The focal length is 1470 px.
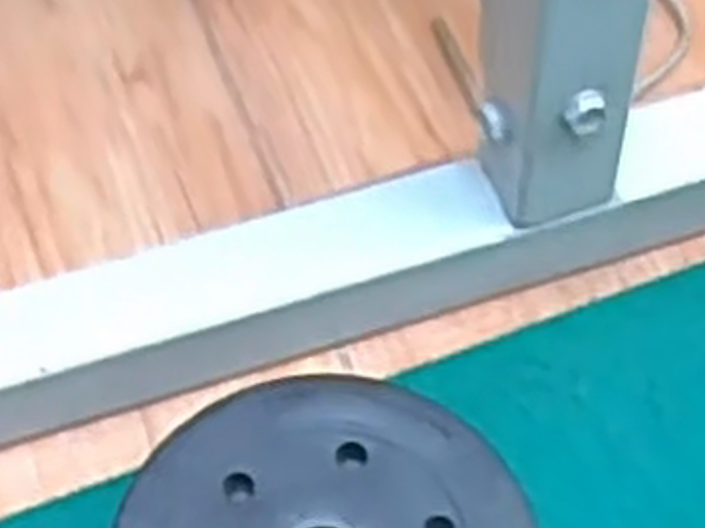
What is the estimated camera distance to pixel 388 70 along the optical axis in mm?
802

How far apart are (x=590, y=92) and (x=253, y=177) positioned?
8.55 inches

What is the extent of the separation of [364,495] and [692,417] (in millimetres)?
156

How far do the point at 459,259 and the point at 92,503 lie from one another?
0.649 feet

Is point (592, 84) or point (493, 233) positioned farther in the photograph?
point (493, 233)

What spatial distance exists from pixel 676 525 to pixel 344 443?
14.6 cm

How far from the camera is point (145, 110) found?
0.790 meters

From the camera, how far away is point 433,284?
677 millimetres

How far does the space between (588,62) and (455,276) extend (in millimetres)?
131

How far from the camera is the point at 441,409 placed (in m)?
0.629

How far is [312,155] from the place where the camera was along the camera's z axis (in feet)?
2.529

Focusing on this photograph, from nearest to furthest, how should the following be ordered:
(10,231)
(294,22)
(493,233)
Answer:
(493,233)
(10,231)
(294,22)

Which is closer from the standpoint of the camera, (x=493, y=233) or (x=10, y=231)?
(x=493, y=233)

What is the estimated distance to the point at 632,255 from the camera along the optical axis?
69.9 centimetres

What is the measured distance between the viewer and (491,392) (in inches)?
26.07

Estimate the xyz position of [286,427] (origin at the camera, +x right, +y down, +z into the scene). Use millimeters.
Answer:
(-28, 70, 620)

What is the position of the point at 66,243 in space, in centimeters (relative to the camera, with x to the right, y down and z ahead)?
(-14.4, -1.0, 73.8)

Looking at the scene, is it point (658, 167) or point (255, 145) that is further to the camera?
point (255, 145)

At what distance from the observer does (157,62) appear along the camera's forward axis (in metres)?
0.810

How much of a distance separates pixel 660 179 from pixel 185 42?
0.283 metres

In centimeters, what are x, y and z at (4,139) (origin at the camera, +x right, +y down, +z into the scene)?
(-18.4, -6.6, 78.0)

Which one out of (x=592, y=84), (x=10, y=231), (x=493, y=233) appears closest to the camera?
(x=592, y=84)

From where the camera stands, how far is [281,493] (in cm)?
60.6
